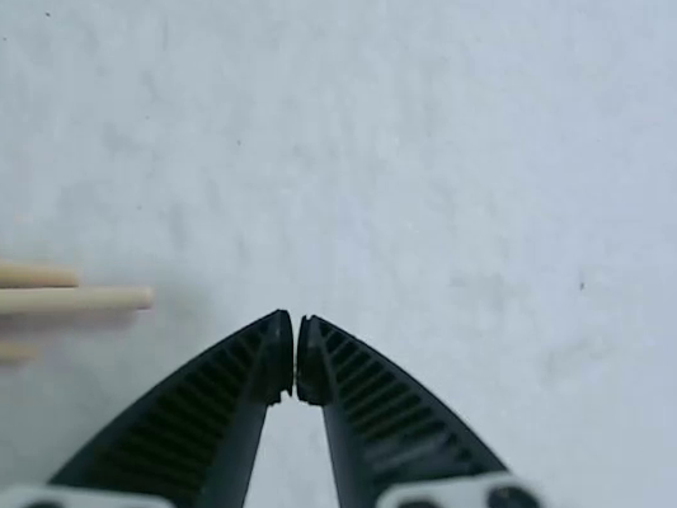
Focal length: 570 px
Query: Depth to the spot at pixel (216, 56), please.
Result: 0.175 metres
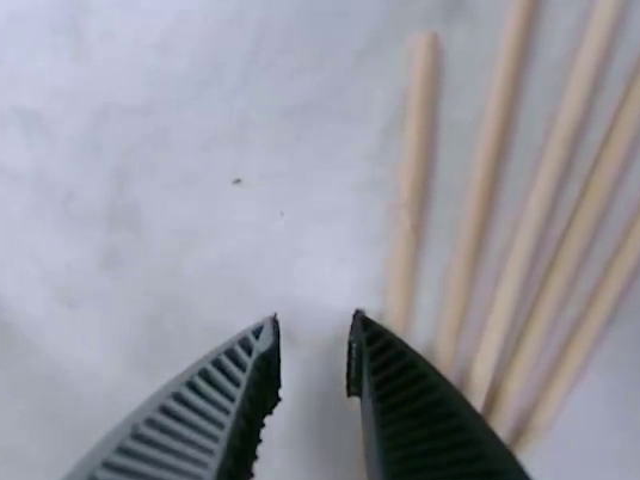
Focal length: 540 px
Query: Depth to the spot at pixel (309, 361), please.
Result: 0.138 metres
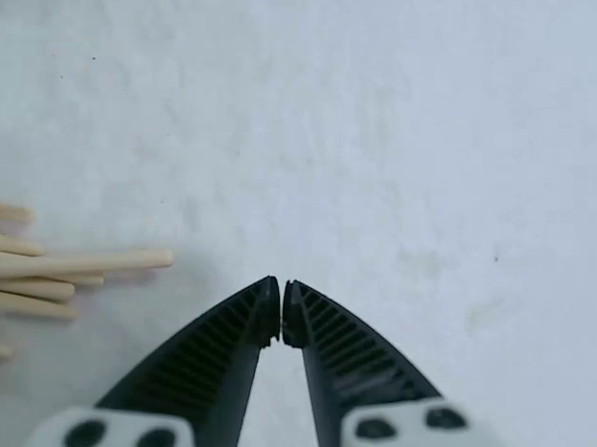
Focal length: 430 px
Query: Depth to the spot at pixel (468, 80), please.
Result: 0.233 metres
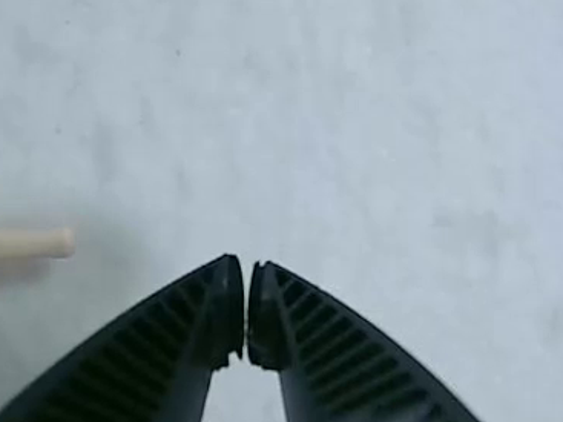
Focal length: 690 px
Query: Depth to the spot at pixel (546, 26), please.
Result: 0.226 metres
